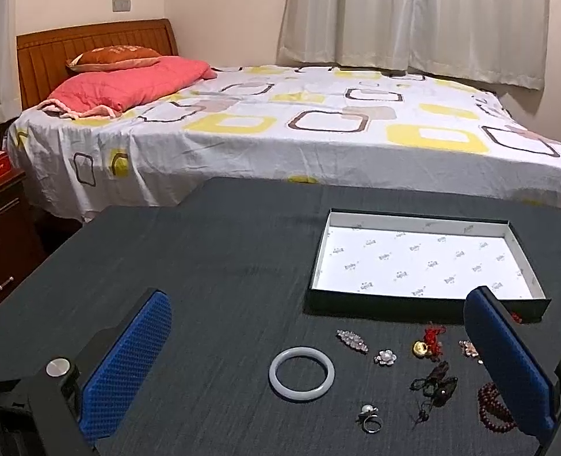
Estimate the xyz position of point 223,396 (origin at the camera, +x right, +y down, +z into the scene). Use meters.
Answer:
(-0.062, 0.175, 0.338)

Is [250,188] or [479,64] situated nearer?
[250,188]

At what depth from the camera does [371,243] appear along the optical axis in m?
0.561

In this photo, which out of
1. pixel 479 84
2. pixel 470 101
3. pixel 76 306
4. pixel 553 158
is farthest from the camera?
pixel 479 84

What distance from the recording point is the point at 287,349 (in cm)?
38.4

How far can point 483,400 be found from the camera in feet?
0.978

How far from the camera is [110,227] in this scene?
0.623m

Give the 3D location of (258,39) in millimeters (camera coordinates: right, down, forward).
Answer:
(-164, -1194, 2043)

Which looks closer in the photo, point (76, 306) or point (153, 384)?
point (153, 384)

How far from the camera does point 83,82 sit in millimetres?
1239

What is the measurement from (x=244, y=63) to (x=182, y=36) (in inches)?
20.35

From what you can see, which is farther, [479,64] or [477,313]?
[479,64]

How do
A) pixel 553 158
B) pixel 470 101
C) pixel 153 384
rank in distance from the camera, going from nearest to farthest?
pixel 153 384, pixel 553 158, pixel 470 101

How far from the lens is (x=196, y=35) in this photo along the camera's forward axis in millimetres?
2124

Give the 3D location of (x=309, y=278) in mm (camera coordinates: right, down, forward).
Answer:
(40, 71, 498)

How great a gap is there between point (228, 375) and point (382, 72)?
1995mm

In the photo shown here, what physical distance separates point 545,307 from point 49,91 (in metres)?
1.821

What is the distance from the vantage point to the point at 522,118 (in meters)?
1.802

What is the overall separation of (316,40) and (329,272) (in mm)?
1830

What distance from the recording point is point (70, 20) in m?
1.358

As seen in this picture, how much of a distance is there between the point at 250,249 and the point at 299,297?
13.7 cm

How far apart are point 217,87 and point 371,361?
145.6 cm

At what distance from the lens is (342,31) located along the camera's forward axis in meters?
1.811
